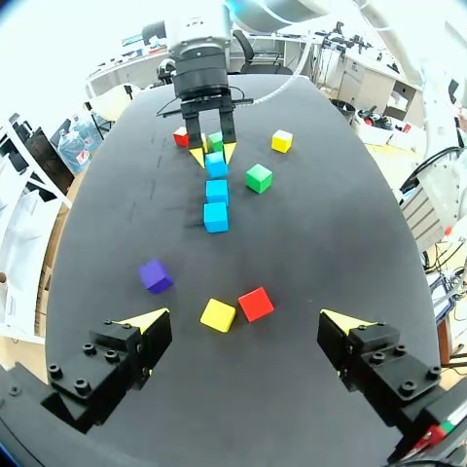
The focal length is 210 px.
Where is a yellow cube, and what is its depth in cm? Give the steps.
Location: (218, 315)
Edge pixels: (204, 309), (232, 321)
Span in pixels = √((232 − 204)² + (321 − 309)²) = 30 px
Physical span ≈ 3.3 cm
Depth = focal length × physical span / span in pixels = 210 × 3.3 / 30 = 23.1 cm
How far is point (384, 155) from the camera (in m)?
1.514
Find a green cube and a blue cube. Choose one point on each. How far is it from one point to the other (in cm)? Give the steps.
Green cube: at (259, 177), depth ≈ 30.1 cm
Blue cube: at (216, 211), depth ≈ 27.5 cm
Offset in the image plane ≈ 8.2 cm
Depth offset = 30.1 − 27.5 = 2.6 cm
Total distance = √(offset in the image plane² + depth offset²) = √(8.2² + 2.6²) = 8.6 cm
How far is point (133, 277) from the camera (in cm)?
26.3
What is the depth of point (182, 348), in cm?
22.0
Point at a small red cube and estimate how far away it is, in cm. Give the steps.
Location: (255, 304)
Edge pixels: (243, 311), (267, 298)
Span in pixels = √((267 − 243)² + (311 − 298)²) = 27 px
Physical span ≈ 3.0 cm
Depth = focal length × physical span / span in pixels = 210 × 3.0 / 27 = 23.3 cm
